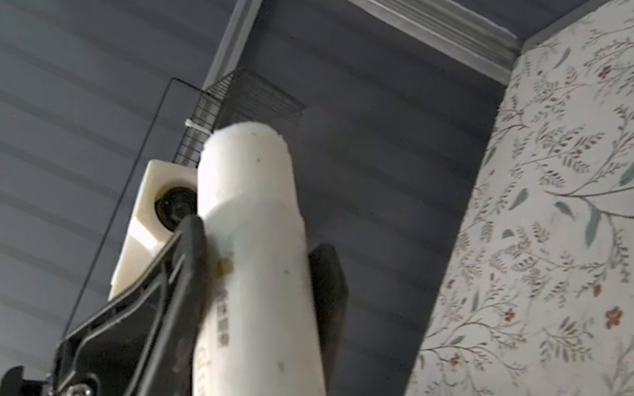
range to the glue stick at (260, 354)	89 mm
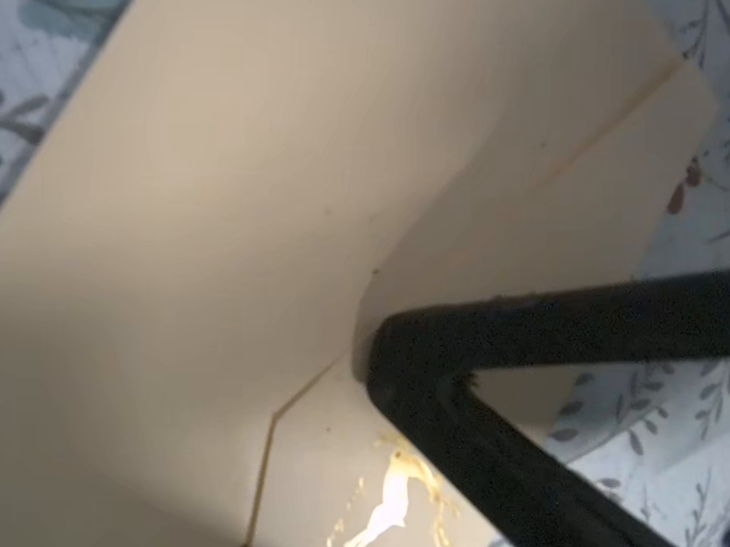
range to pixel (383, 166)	100 mm
